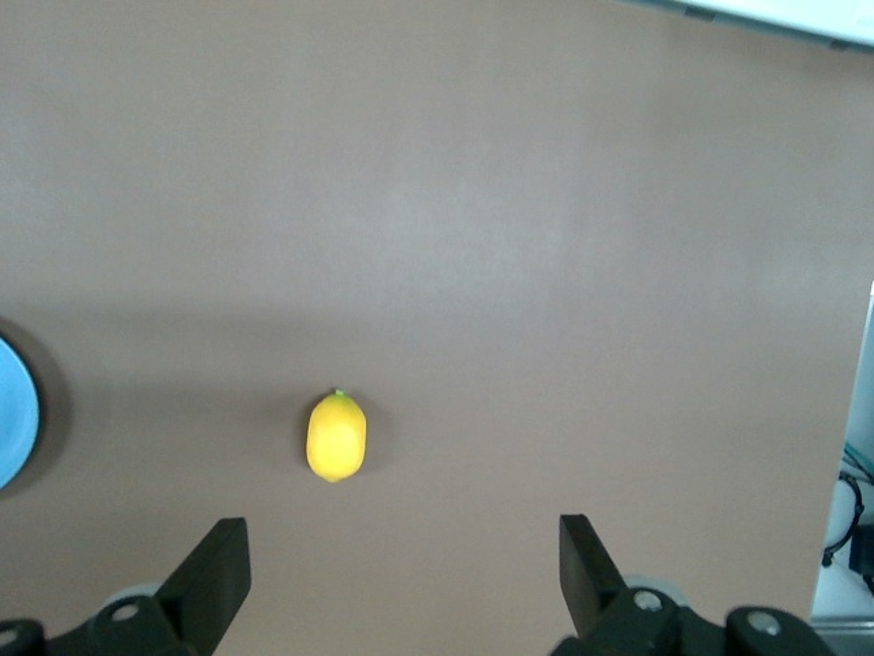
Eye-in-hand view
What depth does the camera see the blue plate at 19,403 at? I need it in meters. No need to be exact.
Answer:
0.51 meters
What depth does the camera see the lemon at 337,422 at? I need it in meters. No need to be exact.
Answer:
0.52 meters
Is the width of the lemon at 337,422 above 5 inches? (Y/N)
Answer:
N
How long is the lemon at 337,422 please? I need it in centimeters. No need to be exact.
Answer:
9 centimeters
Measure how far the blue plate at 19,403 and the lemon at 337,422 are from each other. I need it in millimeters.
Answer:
308 millimeters
